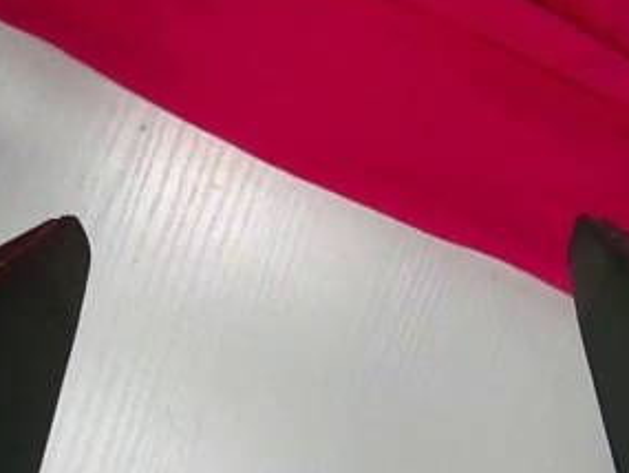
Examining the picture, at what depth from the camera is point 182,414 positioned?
12.79 inches

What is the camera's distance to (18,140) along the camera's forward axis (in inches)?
10.94

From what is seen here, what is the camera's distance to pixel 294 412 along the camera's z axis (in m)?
0.345

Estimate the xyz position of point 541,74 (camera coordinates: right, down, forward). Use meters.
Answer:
(0.095, -0.068, 0.355)

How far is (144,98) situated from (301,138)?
0.196 feet

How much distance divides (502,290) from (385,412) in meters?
0.072

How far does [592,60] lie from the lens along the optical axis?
364mm

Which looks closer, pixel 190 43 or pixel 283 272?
pixel 190 43

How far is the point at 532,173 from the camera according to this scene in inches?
14.29

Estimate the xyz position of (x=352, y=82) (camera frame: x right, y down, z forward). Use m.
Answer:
(0.014, -0.057, 0.316)

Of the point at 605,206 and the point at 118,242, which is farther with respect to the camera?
the point at 605,206

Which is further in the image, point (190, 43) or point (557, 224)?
point (557, 224)

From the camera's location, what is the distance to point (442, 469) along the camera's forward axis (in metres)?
0.383

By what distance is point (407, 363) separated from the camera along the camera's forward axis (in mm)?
363

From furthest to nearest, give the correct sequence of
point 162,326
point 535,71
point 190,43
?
point 535,71
point 162,326
point 190,43

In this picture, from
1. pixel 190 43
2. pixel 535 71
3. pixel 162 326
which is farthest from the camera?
pixel 535 71

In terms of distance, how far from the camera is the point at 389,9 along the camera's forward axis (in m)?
0.316

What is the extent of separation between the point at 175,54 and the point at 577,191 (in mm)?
190

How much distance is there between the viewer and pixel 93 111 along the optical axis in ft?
0.938

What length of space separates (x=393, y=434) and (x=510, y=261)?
8.6cm

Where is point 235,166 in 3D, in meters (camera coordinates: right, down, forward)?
(-0.028, -0.025, 0.312)

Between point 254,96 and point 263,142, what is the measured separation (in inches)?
0.68
